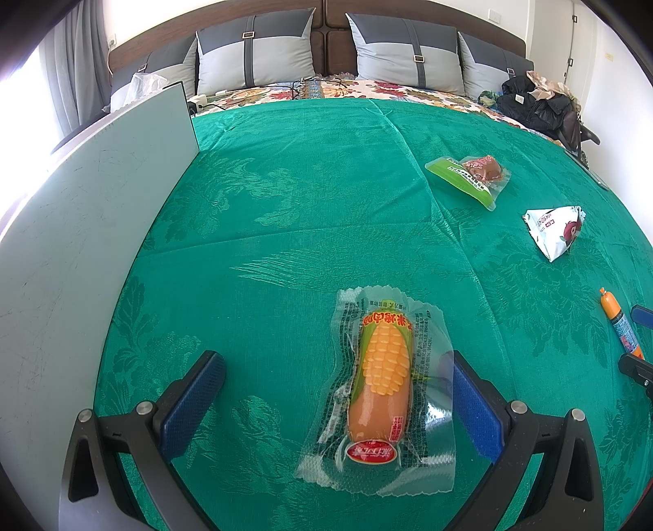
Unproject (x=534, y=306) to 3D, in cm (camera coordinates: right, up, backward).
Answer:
(13.6, -1.7, -12.5)

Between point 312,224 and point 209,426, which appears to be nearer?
point 209,426

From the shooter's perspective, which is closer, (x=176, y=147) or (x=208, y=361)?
(x=208, y=361)

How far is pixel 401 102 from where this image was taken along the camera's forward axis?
0.377 meters

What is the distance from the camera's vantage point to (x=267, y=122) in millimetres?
300

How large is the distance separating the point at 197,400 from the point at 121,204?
156 millimetres

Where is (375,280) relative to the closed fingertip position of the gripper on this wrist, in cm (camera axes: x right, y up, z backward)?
(2.7, 3.5, -0.9)

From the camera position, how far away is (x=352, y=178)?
0.661 ft

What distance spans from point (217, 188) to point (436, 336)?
209 millimetres

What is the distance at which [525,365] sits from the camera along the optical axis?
0.103 meters

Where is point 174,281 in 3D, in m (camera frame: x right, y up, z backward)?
(-0.100, 0.000, -0.141)

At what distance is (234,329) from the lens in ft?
0.404

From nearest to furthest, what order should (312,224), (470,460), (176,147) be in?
(470,460) → (312,224) → (176,147)

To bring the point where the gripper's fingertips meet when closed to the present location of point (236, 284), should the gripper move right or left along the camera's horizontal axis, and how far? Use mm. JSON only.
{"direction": "left", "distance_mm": 53}

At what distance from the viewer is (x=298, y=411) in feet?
0.326

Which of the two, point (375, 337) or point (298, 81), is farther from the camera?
point (298, 81)

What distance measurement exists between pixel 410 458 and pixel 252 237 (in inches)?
6.07

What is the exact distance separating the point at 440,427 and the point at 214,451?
101mm

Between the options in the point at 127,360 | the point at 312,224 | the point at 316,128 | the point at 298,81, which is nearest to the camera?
the point at 127,360

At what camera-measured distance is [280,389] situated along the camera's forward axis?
10.6 cm

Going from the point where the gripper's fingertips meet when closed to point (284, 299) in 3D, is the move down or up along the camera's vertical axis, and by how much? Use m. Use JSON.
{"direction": "up", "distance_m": 0.025}

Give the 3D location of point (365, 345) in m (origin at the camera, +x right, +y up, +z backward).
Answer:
(0.016, -0.027, -0.103)

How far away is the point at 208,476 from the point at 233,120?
438mm

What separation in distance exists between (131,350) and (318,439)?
4.69 inches

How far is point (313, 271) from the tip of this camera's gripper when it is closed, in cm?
4.3

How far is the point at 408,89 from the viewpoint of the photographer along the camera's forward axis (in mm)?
800

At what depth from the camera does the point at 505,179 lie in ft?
0.625
